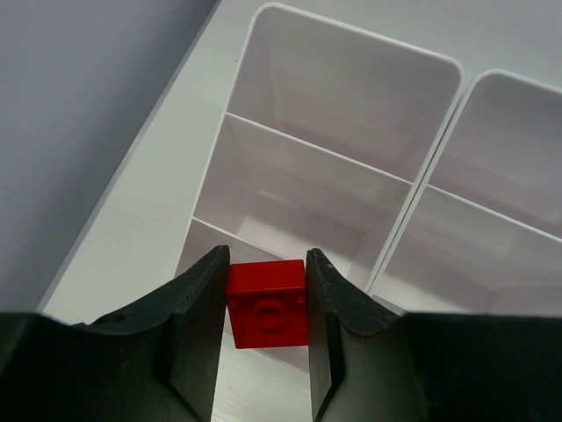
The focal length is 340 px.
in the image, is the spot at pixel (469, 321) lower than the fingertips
Yes.

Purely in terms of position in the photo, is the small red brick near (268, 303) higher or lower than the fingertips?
Lower.

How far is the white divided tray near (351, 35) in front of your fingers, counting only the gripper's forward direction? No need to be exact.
7 cm.

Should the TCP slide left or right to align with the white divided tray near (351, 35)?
Right.

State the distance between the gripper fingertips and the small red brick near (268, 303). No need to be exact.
3 cm.

